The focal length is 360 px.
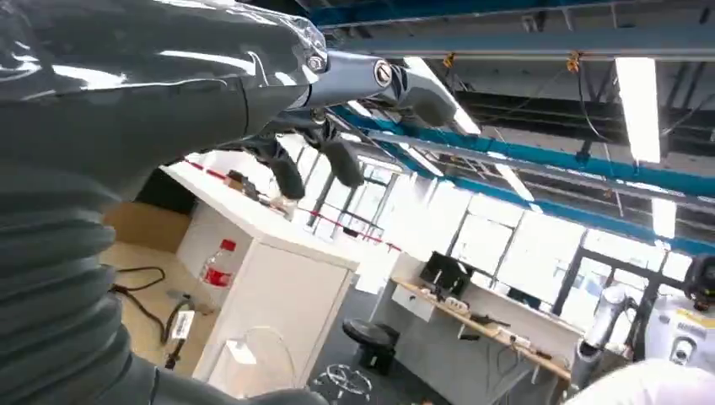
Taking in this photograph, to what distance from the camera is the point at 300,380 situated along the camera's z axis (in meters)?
0.58
